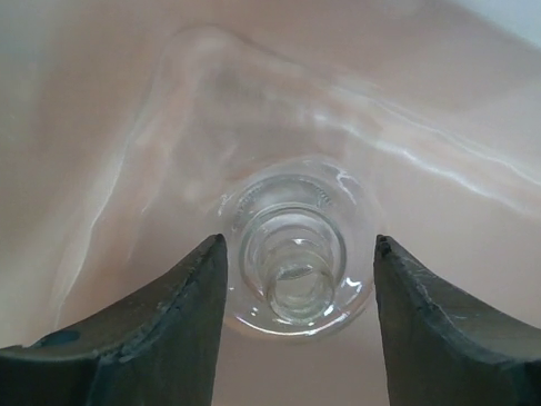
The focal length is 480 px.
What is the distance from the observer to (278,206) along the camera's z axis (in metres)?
0.228

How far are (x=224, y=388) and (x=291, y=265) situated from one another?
77 millimetres

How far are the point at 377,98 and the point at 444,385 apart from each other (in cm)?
17.4

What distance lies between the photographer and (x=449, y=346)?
0.069 metres

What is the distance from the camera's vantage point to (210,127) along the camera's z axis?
0.737ft

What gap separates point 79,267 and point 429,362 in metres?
0.194

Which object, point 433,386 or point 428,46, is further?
point 428,46

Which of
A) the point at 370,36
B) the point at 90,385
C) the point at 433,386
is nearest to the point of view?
the point at 90,385

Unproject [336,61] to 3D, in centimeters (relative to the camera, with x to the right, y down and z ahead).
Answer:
(3.1, -6.7, 22.1)

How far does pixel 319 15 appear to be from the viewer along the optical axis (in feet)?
0.714

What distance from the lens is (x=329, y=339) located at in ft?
0.798

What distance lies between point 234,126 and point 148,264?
7.8 centimetres

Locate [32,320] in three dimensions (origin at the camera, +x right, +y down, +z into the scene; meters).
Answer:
(-0.113, 0.056, 0.239)

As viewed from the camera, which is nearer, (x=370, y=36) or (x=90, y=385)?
(x=90, y=385)

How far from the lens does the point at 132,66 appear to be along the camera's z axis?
0.220 meters

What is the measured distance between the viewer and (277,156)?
0.228 m

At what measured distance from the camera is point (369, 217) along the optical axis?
0.232m
